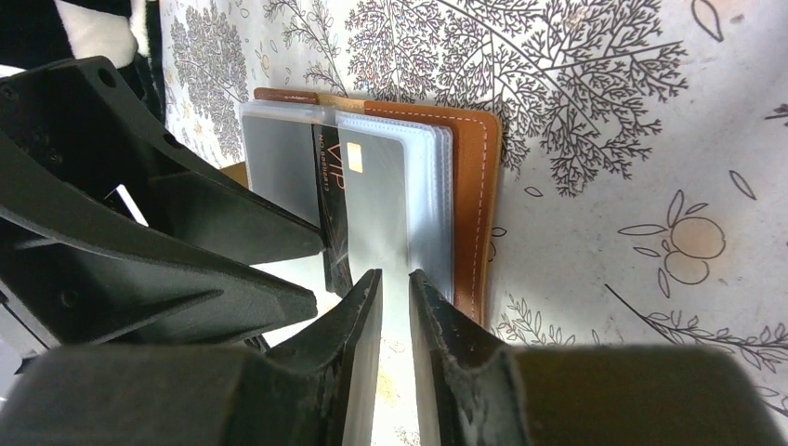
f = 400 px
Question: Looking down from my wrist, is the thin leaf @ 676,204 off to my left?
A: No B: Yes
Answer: A

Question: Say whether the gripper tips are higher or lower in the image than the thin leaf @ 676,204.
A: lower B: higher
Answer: A

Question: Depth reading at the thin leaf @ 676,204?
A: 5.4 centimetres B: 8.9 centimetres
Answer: B

